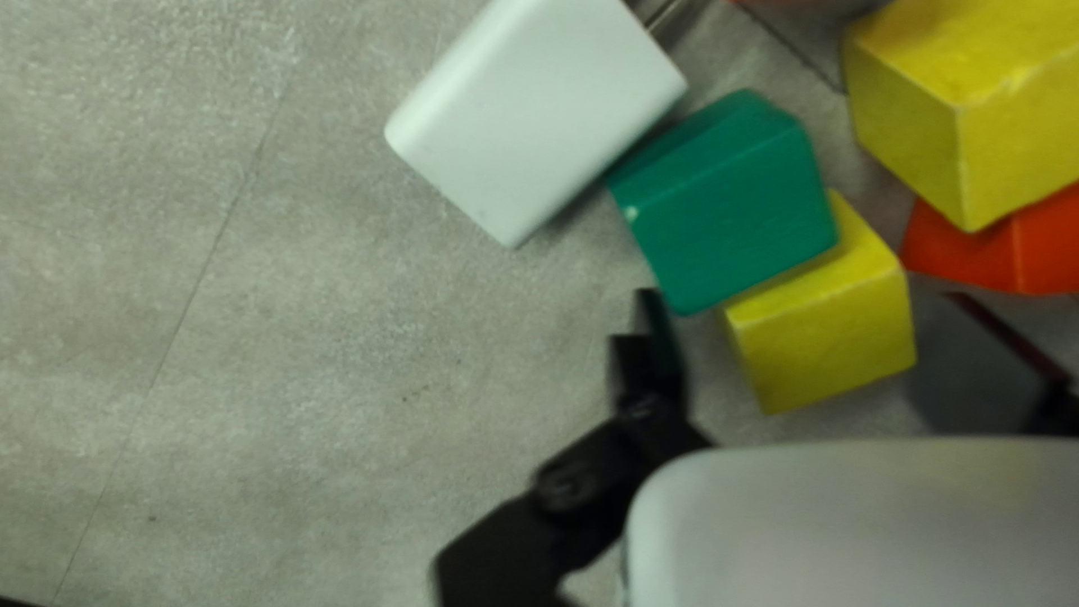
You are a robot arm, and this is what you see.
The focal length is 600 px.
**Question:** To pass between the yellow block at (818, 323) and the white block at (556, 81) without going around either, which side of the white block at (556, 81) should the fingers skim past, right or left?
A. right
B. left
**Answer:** A

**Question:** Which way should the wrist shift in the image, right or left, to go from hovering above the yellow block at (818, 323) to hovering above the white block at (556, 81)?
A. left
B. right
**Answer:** A

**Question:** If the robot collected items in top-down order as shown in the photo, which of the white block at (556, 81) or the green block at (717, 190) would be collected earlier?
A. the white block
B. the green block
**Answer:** A

